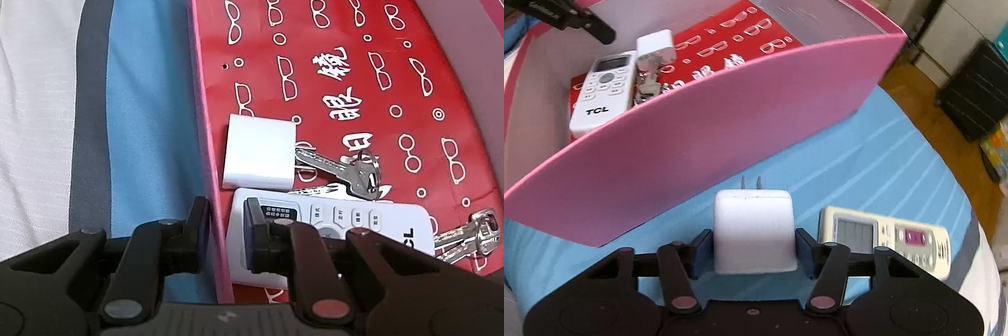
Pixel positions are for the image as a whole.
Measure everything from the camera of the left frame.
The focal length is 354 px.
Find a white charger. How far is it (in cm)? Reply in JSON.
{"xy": [258, 151], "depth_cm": 20.6}
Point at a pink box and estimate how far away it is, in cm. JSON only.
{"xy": [503, 22], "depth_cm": 18.4}
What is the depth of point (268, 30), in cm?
26.9
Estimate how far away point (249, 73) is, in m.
0.256
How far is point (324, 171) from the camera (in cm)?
22.3
